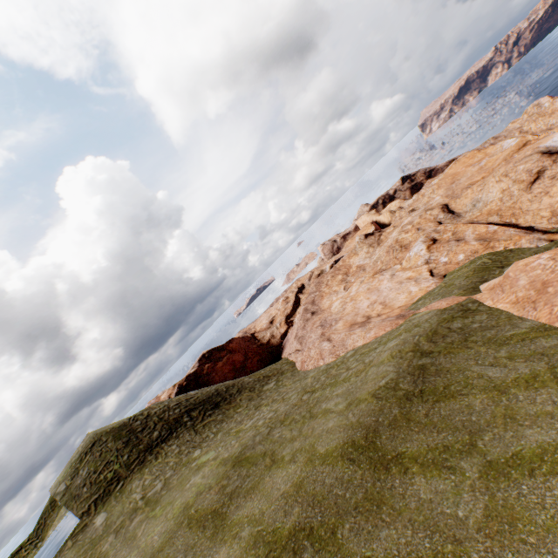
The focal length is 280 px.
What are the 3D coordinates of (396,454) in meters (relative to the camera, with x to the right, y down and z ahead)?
(3.65, 5.48, 8.70)

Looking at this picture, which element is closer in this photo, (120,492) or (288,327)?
(120,492)

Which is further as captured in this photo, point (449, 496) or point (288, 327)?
point (288, 327)

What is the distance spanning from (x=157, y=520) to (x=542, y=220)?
32.3 metres

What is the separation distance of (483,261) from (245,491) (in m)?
21.1

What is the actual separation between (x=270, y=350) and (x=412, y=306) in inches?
1252

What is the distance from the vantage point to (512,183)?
2467cm

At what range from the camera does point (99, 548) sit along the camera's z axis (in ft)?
54.2

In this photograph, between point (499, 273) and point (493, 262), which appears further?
point (493, 262)

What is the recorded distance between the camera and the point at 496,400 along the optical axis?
28.3ft

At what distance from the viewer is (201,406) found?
27188 millimetres

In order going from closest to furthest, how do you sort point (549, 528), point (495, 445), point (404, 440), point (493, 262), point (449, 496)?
point (549, 528) < point (449, 496) < point (495, 445) < point (404, 440) < point (493, 262)

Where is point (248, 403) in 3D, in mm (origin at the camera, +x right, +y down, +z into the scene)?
(-2780, 11481, 25781)

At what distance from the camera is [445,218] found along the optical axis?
98.5 feet

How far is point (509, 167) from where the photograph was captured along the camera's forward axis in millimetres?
25375

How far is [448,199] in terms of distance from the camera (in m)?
34.3

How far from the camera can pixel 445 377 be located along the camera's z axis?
36.1 feet

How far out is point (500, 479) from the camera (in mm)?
6355

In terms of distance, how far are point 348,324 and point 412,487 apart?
769 inches

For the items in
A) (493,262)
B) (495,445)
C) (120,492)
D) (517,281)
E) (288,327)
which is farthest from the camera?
(288,327)

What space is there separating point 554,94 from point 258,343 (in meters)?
94.9

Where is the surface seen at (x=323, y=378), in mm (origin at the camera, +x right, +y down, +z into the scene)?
(3189, 7089, 19812)

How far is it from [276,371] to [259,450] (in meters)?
17.2
